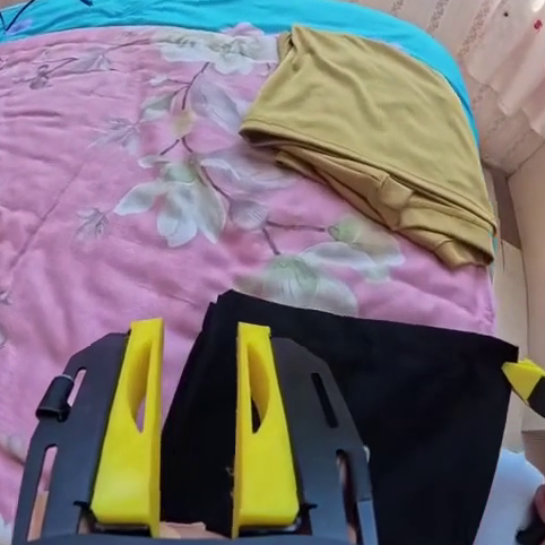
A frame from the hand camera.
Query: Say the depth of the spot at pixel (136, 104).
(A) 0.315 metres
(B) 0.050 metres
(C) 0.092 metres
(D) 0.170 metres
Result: A
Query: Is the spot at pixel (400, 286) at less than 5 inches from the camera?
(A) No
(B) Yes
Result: A
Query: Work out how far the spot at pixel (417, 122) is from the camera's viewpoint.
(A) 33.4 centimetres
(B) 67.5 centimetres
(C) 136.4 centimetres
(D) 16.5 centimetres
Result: A
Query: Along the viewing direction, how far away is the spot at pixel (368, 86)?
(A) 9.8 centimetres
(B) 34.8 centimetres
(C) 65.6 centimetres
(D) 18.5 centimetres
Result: B
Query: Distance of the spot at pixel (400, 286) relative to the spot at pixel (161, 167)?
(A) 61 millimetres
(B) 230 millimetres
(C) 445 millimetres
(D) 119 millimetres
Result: B
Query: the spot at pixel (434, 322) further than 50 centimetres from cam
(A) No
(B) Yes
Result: A
